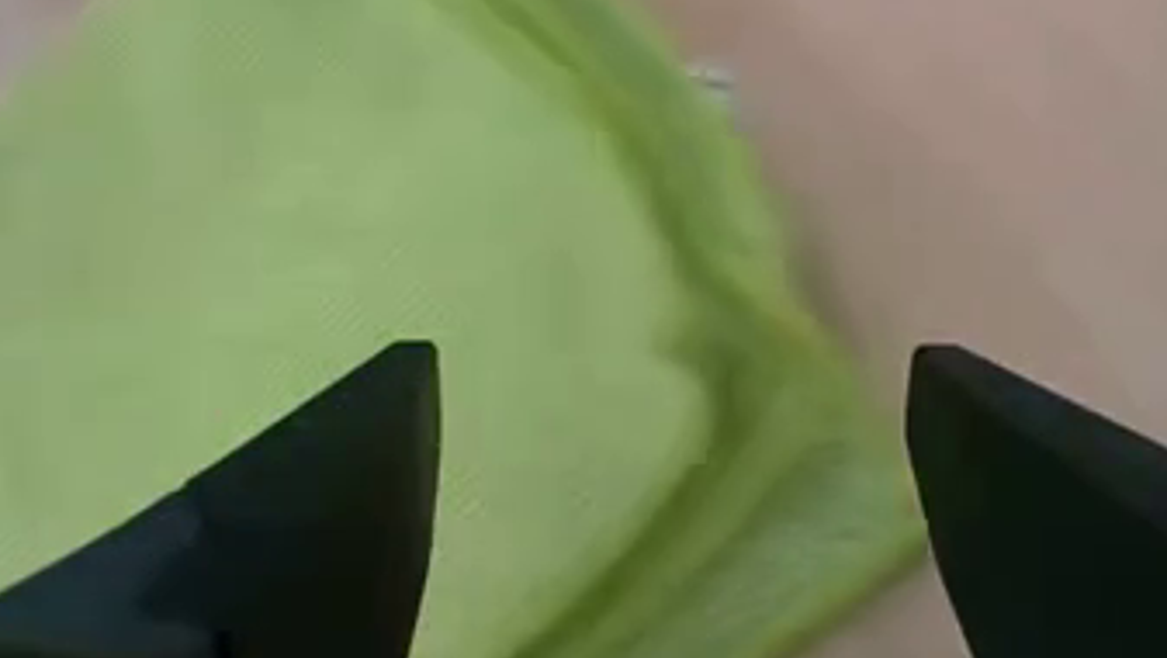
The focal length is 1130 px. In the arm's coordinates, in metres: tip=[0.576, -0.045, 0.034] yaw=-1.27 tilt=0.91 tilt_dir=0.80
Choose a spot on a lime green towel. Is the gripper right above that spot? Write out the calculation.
Lime green towel: pixel (361, 136)
Going straight down, the gripper lands at: (827, 446)
Error right in the picture ~ -0.075 m
Error up in the picture ~ 0.058 m
Picture right, in the arm's axes = (cos(yaw), sin(yaw)) = (cos(-1.27), sin(-1.27)) = (0.296, -0.955)
Picture up, in the arm's axes = (-sin(yaw), cos(yaw)) = (0.955, 0.296)
Move = error right * picture right + error up * picture up = -0.075 * (0.296, -0.955) + 0.058 * (0.955, 0.296) = (0.033, 0.089) m
Goal = tip + move = (0.576, -0.045) + (0.033, 0.089) = (0.609, 0.044) m
Distance to move = sqrt(0.033**2 + 0.089**2) = 0.095 m
Lined up (within 0.02 m)? 0.095 >= 0.02, so no
